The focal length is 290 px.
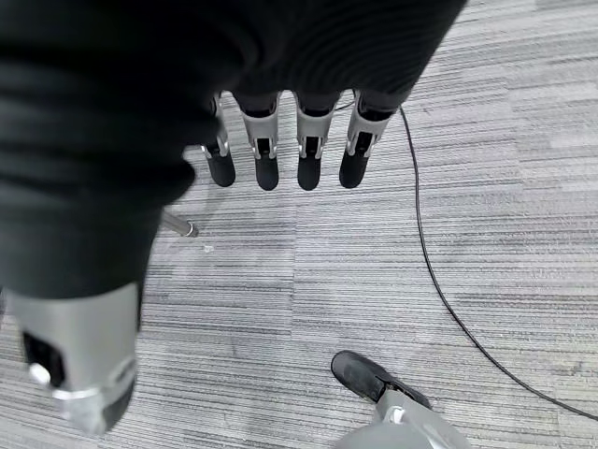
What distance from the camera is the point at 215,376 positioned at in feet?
2.193

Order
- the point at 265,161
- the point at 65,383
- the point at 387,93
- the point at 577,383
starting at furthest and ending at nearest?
the point at 577,383
the point at 265,161
the point at 387,93
the point at 65,383

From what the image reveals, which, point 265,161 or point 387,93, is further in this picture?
point 265,161

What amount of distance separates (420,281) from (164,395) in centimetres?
62.9

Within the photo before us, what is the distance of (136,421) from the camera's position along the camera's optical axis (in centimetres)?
69.0

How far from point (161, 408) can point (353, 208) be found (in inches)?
25.25

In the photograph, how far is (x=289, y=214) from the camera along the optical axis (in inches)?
28.21

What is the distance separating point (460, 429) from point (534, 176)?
523 millimetres

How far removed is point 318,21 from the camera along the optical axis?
0.065m

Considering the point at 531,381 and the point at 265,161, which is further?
the point at 531,381

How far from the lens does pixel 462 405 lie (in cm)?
55.0

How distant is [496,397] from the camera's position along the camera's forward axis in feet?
1.776

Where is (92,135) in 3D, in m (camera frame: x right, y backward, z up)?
(-0.033, -0.051, 0.018)

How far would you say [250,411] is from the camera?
0.633m

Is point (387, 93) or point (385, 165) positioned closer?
point (387, 93)

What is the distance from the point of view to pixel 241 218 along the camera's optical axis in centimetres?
74.7

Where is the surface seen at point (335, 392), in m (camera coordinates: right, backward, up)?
(0.104, -0.602, -0.312)

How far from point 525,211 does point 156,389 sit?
35.22 inches

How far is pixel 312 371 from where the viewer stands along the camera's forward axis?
24.43 inches

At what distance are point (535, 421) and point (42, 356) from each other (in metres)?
0.739

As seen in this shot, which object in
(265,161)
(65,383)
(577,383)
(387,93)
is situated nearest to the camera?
(65,383)

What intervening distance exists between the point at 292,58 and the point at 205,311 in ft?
2.304

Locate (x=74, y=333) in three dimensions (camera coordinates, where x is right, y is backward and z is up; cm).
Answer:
(-4.4, -6.2, -2.0)
